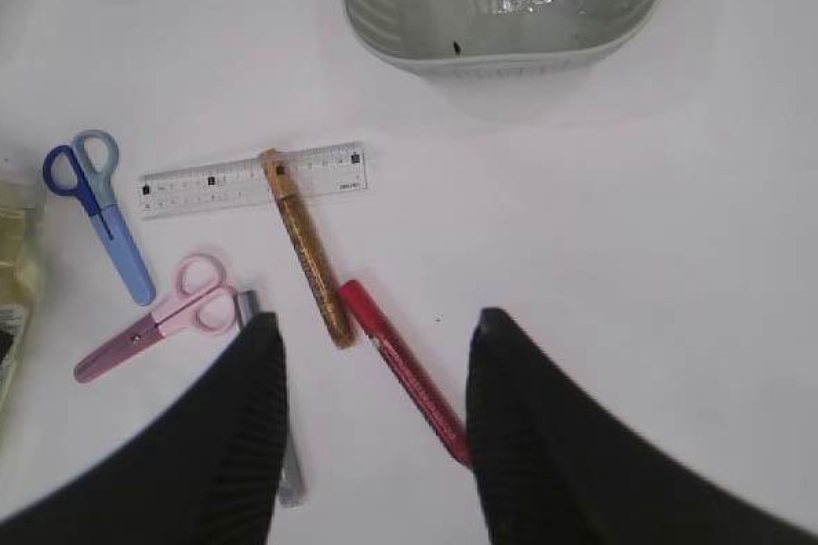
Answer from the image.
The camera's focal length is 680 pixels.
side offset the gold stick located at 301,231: Left 1.5 in.
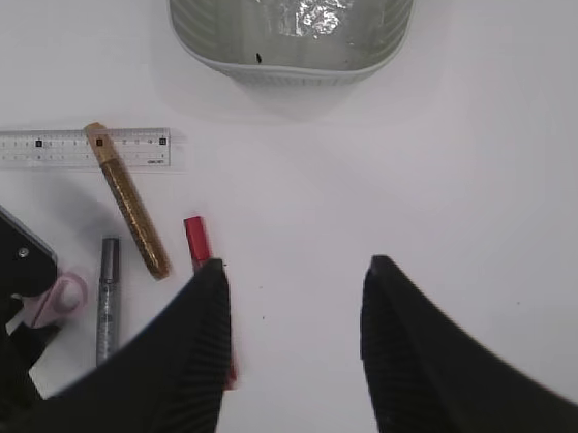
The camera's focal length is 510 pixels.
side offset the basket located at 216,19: Left 2.1 in.
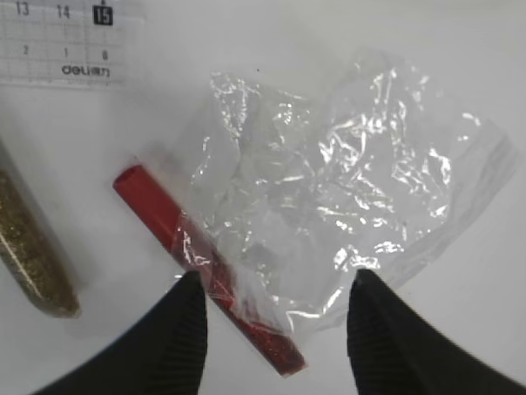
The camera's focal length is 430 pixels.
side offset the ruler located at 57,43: Left 2.3 in.
